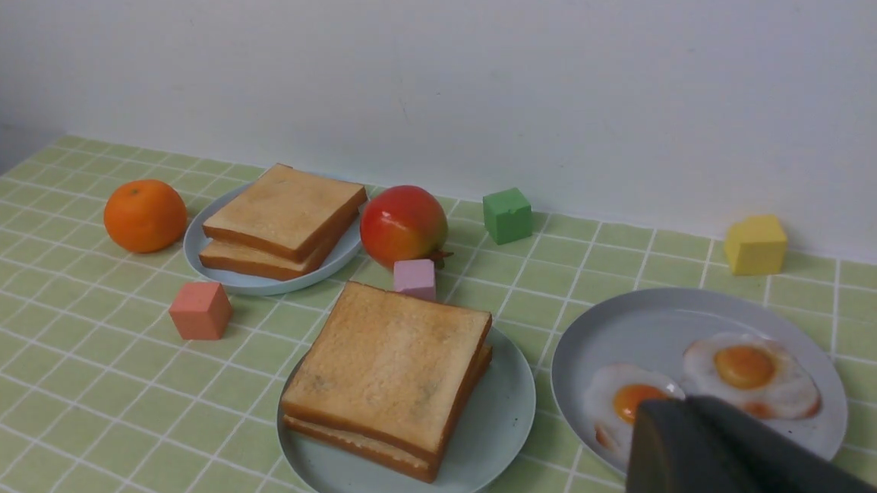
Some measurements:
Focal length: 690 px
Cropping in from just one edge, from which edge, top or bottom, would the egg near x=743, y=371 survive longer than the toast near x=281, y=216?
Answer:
top
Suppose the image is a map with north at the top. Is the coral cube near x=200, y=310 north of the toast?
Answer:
no
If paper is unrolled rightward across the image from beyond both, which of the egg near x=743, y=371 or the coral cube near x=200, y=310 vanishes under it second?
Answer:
the egg
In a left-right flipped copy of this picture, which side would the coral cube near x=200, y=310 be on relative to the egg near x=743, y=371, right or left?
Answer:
right
